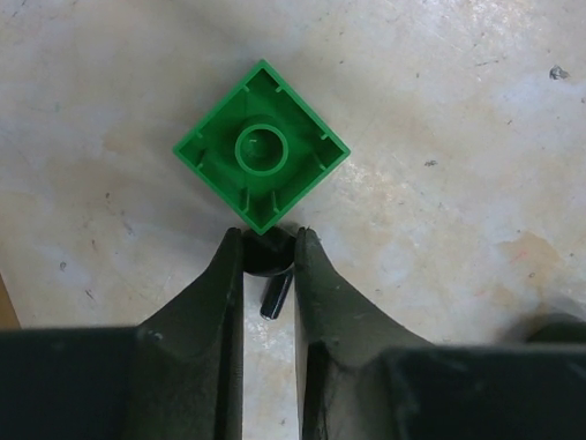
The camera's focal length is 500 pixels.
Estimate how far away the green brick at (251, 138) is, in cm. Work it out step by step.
Actual span: about 3.2 cm
Edge pixels: (217, 104), (306, 193)
Apparent span = sqrt((306 - 217)^2 + (193 - 104)^2) = 126 px
Distance from the camera = focal length * actual span / apparent span = 500 * 3.2 / 126 = 12.7 cm
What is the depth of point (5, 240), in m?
0.152
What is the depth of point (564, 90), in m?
0.145
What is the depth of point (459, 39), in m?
0.140
